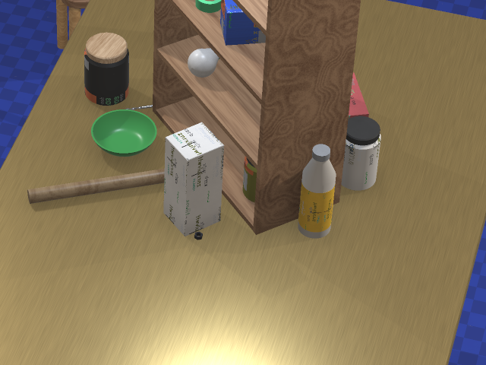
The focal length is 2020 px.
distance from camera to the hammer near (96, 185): 11.5 feet
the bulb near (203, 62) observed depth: 11.5 feet
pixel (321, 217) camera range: 11.3 feet
